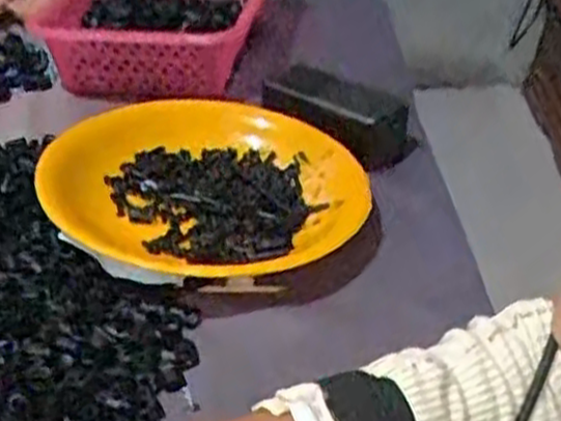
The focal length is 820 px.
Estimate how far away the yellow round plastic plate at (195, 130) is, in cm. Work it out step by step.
Edge pixels: (34, 188), (371, 188)
True size: about 25.9 cm
Size in pixels = 371 - 34 = 337 px
Depth = focal length * true size / size in pixels = 820 * 25.9 / 337 = 63.0 cm
